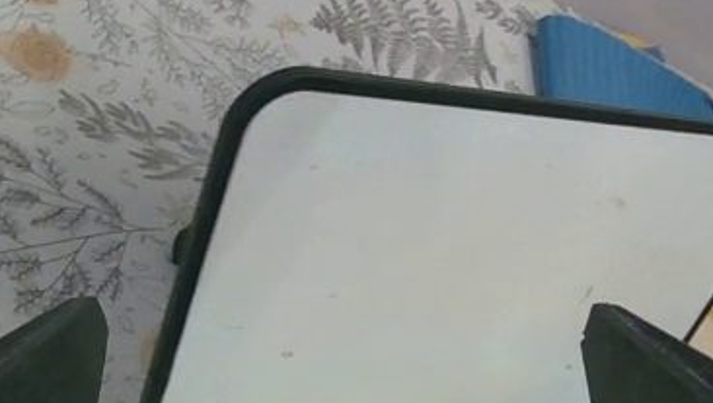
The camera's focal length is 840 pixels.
(1) How far into the scene is the point at (63,318), counting from the camera?
Solution: About 13.0cm.
(2) Camera-to-point at (300,150) range?
Solution: About 23.5cm.
(3) Range to the point at (521,343)?
Solution: About 35.4cm.
(4) distance from camera to the point at (112,166)?
Solution: About 39.9cm.
(5) In terms of distance from the camera, by what margin does the point at (240,400) exceed the point at (279,106)?
Solution: About 6.2cm.
